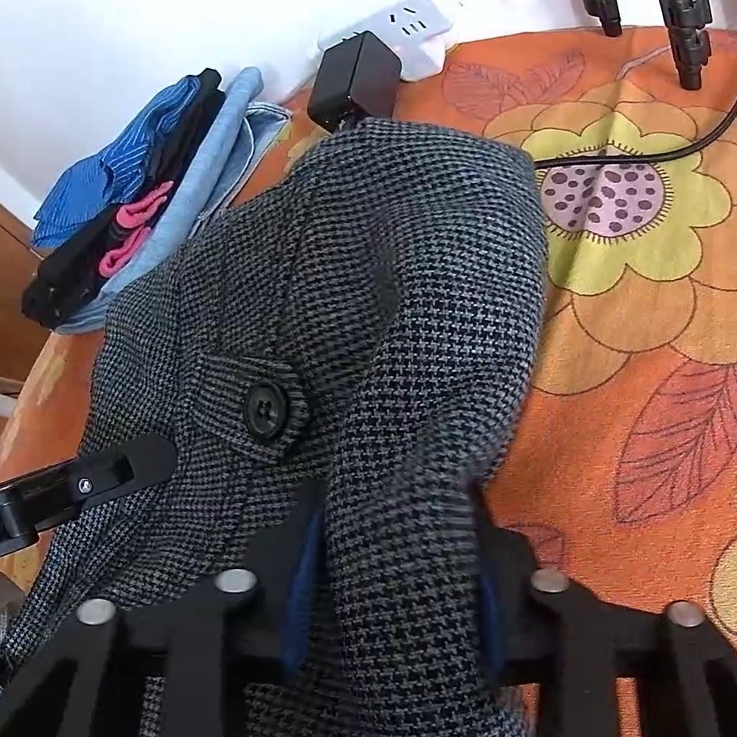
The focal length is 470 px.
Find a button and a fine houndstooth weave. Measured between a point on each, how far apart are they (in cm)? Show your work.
Button: at (266, 407), depth ≈ 14.1 cm
Fine houndstooth weave: at (380, 284), depth ≈ 12.8 cm
Gap in the image plane ≈ 5.0 cm
Depth gap = 14.1 - 12.8 = 1.3 cm
Straight-line distance = √(gap in the image plane² + depth gap²) = √(5.0² + 1.3²) = 5.2 cm
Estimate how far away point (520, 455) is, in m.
0.127
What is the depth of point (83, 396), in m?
0.311
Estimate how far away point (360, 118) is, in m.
0.245
